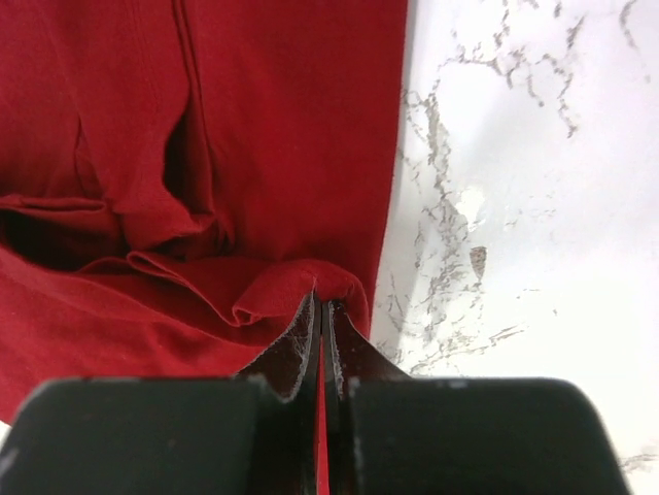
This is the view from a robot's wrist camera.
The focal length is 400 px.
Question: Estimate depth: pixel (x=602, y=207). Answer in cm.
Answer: 16.0 centimeters.

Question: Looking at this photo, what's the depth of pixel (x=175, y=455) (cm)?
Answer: The camera is 3.0 centimeters from pixel (x=175, y=455).

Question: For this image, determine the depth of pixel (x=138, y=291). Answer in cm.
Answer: About 18.3 centimeters from the camera.

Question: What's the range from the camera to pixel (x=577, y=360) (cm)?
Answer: That's 18.4 centimeters.

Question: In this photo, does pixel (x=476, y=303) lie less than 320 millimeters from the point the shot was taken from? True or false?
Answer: True

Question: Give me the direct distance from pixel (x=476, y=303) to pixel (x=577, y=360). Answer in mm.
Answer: Best guess: 53 millimeters.

